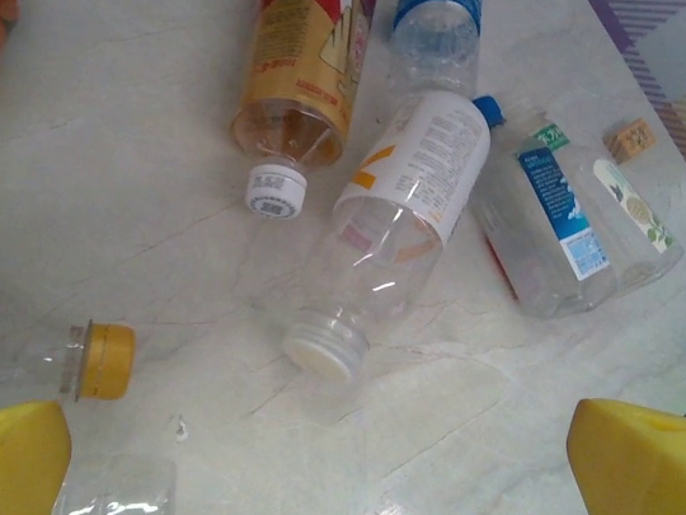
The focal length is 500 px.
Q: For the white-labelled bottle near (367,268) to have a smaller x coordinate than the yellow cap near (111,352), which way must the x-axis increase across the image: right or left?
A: left
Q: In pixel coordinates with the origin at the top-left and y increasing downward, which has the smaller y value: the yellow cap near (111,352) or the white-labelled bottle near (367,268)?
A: the white-labelled bottle
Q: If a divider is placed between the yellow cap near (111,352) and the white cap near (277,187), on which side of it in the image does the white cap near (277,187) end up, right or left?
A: right
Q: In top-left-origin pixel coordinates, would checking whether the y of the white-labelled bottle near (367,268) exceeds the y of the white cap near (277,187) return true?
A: yes
